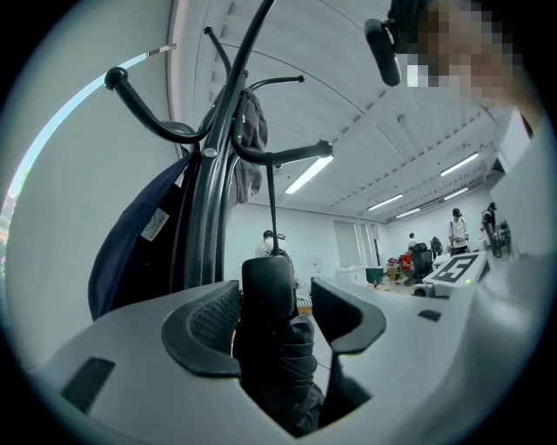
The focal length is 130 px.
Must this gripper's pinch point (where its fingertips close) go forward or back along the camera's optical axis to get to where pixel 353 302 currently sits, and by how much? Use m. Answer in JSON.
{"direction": "back", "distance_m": 0.059}

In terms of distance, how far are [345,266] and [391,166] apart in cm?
312.8

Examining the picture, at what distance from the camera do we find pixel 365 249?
4.482m

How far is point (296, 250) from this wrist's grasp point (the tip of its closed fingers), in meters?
3.262

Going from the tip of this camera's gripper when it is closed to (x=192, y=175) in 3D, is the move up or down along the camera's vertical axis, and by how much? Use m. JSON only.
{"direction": "up", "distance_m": 0.092}

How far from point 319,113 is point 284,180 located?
1.470 meters

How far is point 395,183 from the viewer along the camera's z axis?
8.993 ft

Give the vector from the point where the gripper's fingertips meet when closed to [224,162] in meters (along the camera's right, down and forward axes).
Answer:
(-0.060, -0.112, 0.011)

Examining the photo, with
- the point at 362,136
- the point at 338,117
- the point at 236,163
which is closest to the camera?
the point at 236,163

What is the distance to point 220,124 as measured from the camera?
0.113m

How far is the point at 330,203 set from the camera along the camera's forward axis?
3.900 meters

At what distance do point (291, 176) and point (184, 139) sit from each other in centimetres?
257.9

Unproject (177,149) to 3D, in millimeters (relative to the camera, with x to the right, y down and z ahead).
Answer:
(-1151, -824, 1191)

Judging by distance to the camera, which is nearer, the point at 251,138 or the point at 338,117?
the point at 251,138

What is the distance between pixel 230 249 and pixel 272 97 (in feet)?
8.676

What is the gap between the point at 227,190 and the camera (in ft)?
0.453

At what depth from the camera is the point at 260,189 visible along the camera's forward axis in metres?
2.886

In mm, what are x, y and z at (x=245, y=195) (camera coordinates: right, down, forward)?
(-57, -46, 237)

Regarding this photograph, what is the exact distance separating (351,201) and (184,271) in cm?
424.2

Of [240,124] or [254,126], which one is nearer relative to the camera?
[240,124]

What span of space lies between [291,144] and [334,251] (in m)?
3.276

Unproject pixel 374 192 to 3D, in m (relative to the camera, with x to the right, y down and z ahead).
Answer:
(2.764, -0.785, 3.180)

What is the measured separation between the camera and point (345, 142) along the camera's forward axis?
62.24 inches

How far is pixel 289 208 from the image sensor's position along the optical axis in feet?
11.805

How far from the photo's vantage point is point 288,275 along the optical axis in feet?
0.296

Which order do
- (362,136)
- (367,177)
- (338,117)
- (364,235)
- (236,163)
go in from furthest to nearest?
(364,235), (367,177), (362,136), (338,117), (236,163)

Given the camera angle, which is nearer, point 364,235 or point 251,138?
point 251,138
